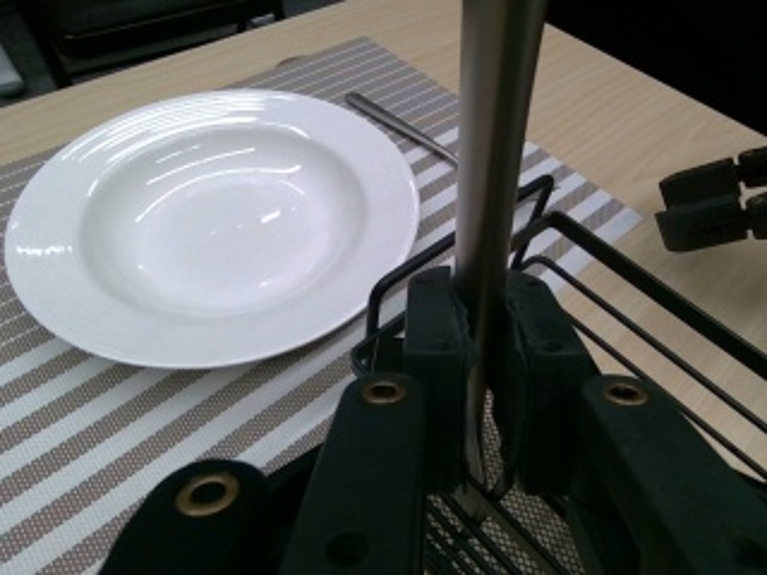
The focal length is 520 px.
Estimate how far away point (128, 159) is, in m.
0.304
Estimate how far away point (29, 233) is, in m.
0.257
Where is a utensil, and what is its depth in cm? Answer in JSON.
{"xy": [408, 132], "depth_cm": 38.3}
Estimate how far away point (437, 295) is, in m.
0.096
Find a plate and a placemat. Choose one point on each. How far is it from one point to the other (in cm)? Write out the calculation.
Plate: at (209, 231), depth ≈ 30.3 cm
Placemat: at (63, 427), depth ≈ 23.3 cm
Difference in the image plane ≈ 10.3 cm
Depth difference = 30.3 - 23.3 = 7.0 cm
Distance = √(difference in the image plane² + depth difference²) = √(10.3² + 7.0²) = 12.5 cm
